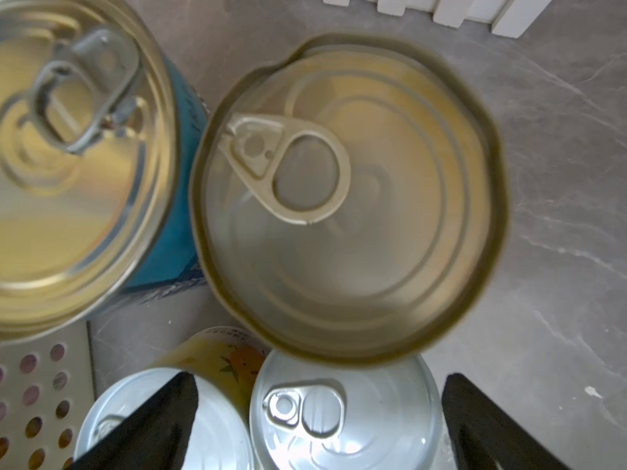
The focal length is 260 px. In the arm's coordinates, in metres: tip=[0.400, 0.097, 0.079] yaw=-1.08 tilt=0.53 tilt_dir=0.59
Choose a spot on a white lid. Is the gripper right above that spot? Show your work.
White lid: pixel (346, 411)
Where the gripper would land: (316, 371)
Gap right in the image ≈ 0.013 m
Gap up in the image ≈ -0.015 m
Image right, in the arm's axes = (cos(yaw), sin(yaw)) = (cos(-1.08), sin(-1.08)) = (0.471, -0.882)
Image up, in the arm's axes = (-sin(yaw), cos(yaw)) = (0.882, 0.471)
Move = gap right * image right + gap up * image up = 0.013 * (0.471, -0.882) + (-0.015) * (0.882, 0.471) = (-0.007, -0.019) m
Target = tip + move = (0.400, 0.097) + (-0.007, -0.019) = (0.393, 0.078) m
Distance to move = sqrt((-0.007)^2 + (-0.019)^2) = 0.02025 m
Lined up (within 0.02 m)? 0.02025 >= 0.02, so no
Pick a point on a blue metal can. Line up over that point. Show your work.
Blue metal can: pixel (40, 163)
Where the gripper would land: (316, 371)
Gap right in the image ≈ -0.065 m
Gap up in the image ≈ 0.064 m
Image right, in the arm's axes = (cos(yaw), sin(yaw)) = (cos(-1.08), sin(-1.08)) = (0.471, -0.882)
Image up, in the arm's axes = (-sin(yaw), cos(yaw)) = (0.882, 0.471)
Move = gap right * image right + gap up * image up = -0.065 * (0.471, -0.882) + 0.064 * (0.882, 0.471) = (0.026, 0.087) m
Target = tip + move = (0.400, 0.097) + (0.026, 0.087) = (0.426, 0.184) m
Distance to move = sqrt(0.026^2 + 0.087^2) = 0.091 m
Lined up before moving (within 0.02 m)? 0.091 >= 0.02, so no
